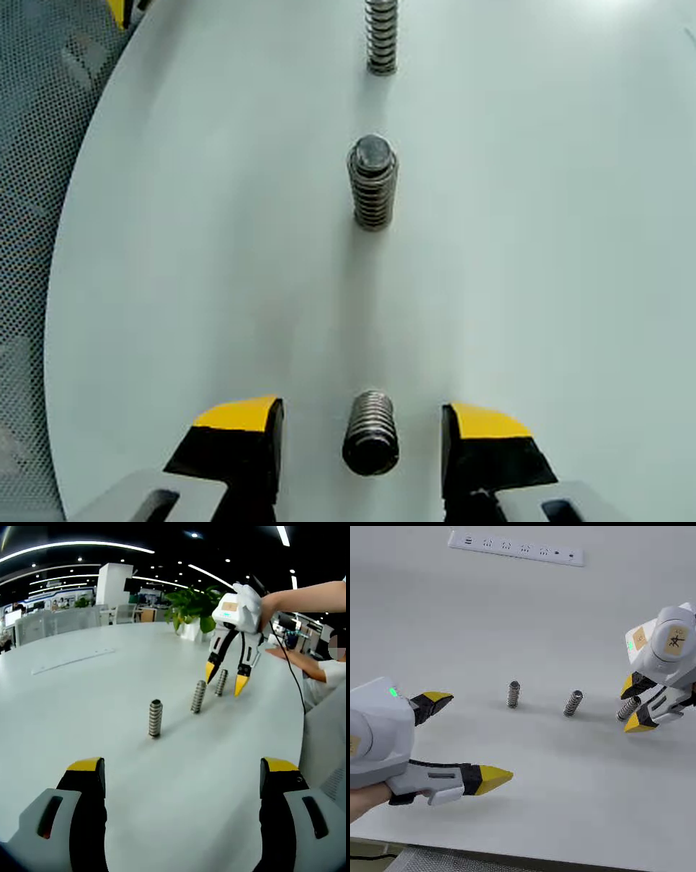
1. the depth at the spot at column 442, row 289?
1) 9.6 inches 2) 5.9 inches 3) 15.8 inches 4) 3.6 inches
2)
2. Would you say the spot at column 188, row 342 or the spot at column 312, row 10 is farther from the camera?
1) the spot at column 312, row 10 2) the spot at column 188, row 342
1)
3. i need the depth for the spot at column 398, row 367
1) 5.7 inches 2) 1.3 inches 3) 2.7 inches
1)
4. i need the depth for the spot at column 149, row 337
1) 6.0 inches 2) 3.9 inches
1)
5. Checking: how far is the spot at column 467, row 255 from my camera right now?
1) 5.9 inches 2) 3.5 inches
1)
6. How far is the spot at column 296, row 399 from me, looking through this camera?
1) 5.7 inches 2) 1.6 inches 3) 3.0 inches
1)
